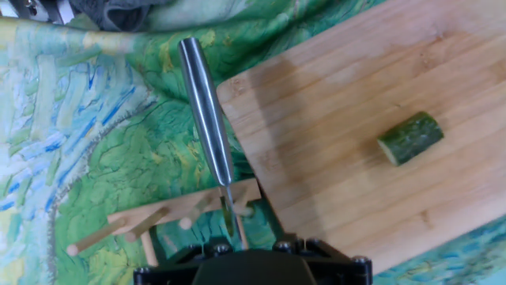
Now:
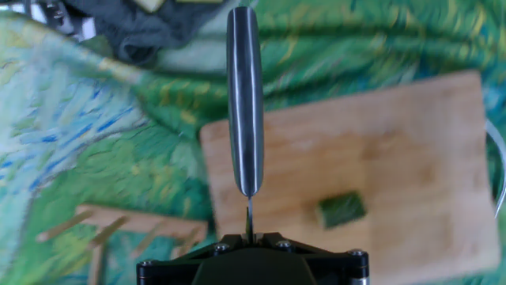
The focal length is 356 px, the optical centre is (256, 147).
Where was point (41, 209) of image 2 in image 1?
[64, 228]
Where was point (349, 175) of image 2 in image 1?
[407, 96]
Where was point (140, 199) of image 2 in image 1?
[172, 188]
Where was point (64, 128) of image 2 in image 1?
[66, 130]
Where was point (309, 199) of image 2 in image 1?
[366, 138]
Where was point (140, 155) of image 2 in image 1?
[156, 140]
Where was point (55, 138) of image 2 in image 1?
[59, 145]
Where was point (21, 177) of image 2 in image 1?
[33, 198]
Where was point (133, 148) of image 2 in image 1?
[146, 134]
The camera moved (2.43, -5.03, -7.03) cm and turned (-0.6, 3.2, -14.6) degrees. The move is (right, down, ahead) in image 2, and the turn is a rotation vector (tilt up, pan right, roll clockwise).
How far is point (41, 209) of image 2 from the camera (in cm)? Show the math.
In image 1: (64, 228)
Lens distortion: small
Without the rotation = (64, 228) rotated by (0.6, -3.2, 14.6) degrees = (24, 172)
Shift in y = 172 − 209 = -37 px
Pixels from centre = 172 − 147 = 25 px
Depth = (focal length × move down − pixels from centre × move ahead) / shift = (356 × (-5.03) − 25 × (-7.03)) / (-37) = (-1790.68 − (-175.75)) / (-37) = -1614.93 / (-37) = 43.6 cm
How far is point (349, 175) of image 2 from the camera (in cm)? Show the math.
In image 1: (407, 96)
Lens distortion: small
Without the rotation = (407, 96) rotated by (0.6, -3.2, 14.6) degrees = (393, 130)
Shift in y = 130 − 175 = -45 px
Pixels from centre = 130 − 147 = -17 px
Depth = (focal length × move down − pixels from centre × move ahead) / shift = (356 × (-5.03) − (-17) × (-7.03)) / (-45) = (-1790.68 − 119.51) / (-45) = -1910.19 / (-45) = 42.4 cm
